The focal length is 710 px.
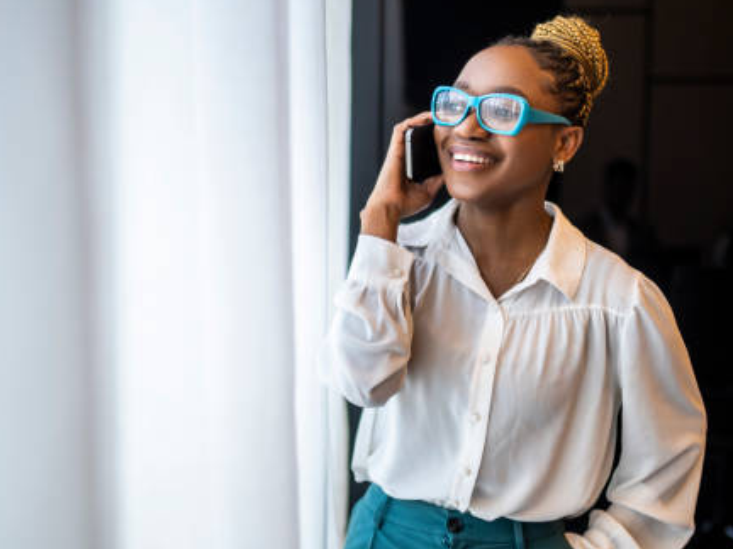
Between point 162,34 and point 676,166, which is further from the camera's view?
point 676,166

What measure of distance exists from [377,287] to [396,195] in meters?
0.16

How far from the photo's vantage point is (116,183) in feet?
4.02

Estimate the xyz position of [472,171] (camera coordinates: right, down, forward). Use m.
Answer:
(0.15, -0.15, 1.01)

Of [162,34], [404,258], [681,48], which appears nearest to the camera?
[404,258]

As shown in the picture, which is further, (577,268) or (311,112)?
(311,112)

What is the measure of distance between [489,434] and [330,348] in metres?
0.27

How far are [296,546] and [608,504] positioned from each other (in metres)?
0.66

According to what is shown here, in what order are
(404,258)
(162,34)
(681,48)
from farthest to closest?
(681,48) > (162,34) > (404,258)

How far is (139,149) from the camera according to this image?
1.22 metres

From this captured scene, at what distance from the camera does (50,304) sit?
1.16 metres

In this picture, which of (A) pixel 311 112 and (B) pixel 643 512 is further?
(A) pixel 311 112

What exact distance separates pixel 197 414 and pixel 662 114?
108 centimetres

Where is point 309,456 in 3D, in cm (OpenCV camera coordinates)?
(-12, 37, 144)

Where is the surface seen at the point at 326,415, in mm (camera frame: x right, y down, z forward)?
(-83, 291, 1462)

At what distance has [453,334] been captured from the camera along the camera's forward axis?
3.54 feet

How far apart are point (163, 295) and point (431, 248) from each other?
1.60 ft

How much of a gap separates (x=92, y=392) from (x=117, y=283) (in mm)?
199

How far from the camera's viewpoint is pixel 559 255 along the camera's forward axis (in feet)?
3.52

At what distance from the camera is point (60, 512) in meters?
1.20

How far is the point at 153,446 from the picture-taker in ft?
4.18

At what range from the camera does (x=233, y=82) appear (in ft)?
4.09

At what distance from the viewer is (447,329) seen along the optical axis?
42.7 inches
